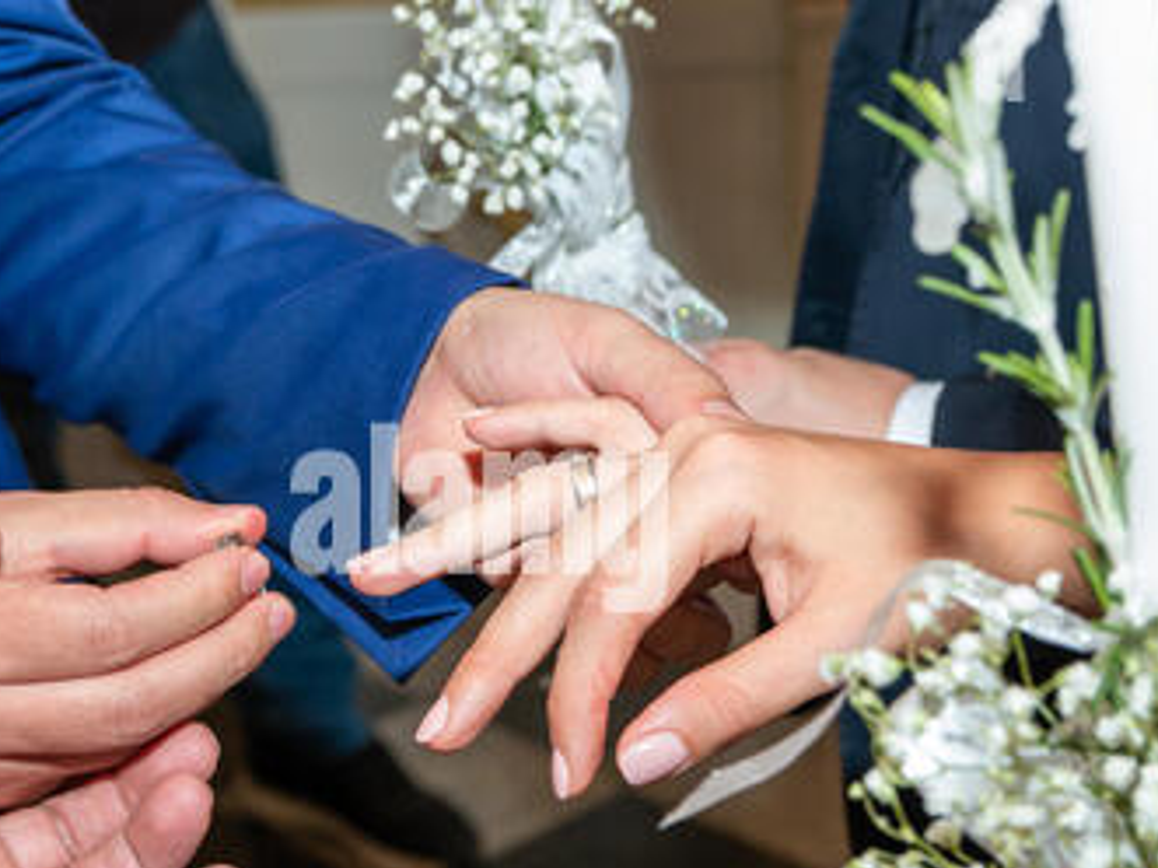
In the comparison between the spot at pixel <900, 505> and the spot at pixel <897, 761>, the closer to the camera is the spot at pixel <897, 761>.
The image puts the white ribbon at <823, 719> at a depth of 710 mm.
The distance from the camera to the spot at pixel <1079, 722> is 671 mm.
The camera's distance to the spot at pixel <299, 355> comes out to 961 mm.
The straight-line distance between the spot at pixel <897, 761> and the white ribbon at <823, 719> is 30 mm.
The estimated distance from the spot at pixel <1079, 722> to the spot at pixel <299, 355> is 379 mm.
